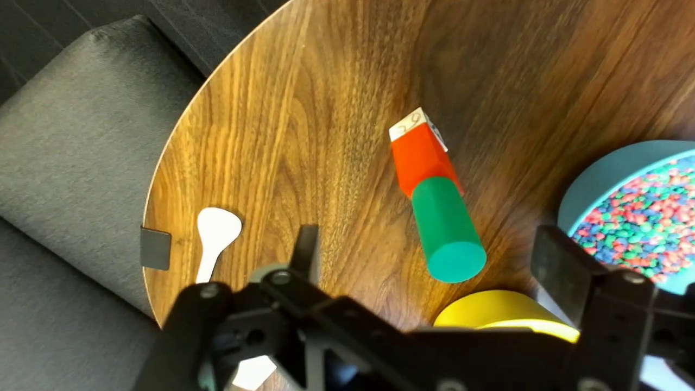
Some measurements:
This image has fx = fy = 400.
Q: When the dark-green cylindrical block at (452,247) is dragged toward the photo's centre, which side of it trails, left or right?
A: right
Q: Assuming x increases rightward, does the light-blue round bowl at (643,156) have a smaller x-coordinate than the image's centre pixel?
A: no
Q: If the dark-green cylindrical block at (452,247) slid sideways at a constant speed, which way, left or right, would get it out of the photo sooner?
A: right
